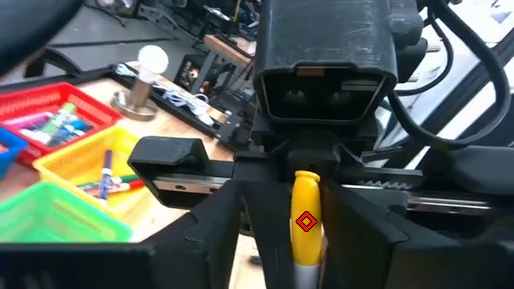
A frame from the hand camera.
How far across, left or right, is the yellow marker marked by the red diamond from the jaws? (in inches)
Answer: right: 0.3 inches
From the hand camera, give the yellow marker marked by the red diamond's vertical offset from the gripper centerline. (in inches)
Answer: down: 0.2 inches
